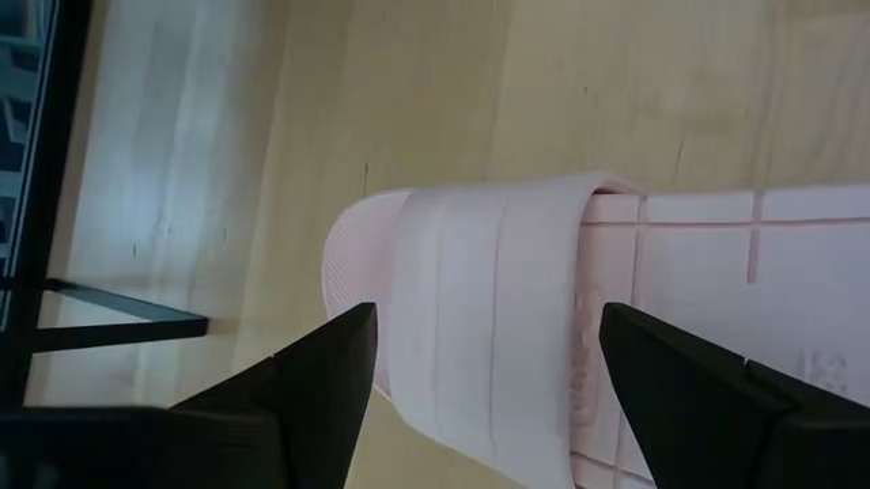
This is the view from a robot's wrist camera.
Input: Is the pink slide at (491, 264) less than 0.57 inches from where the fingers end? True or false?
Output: false
